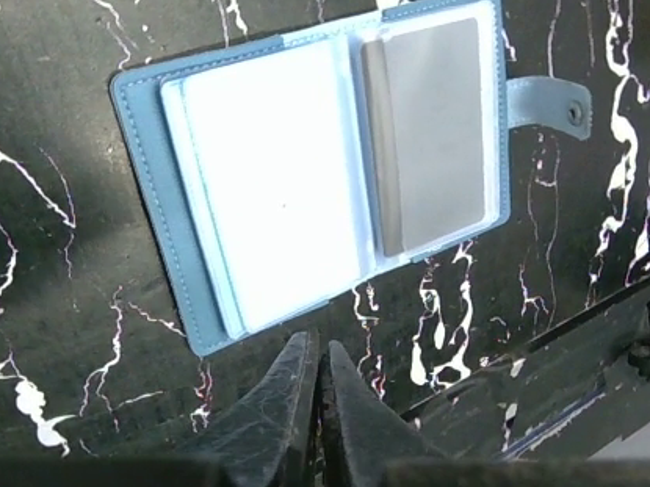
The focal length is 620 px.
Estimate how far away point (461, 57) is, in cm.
23.5
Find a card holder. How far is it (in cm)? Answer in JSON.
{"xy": [310, 160], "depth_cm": 21.7}
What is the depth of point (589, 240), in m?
0.342
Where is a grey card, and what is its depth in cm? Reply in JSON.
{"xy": [422, 74], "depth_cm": 22.9}
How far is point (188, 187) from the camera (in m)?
0.197
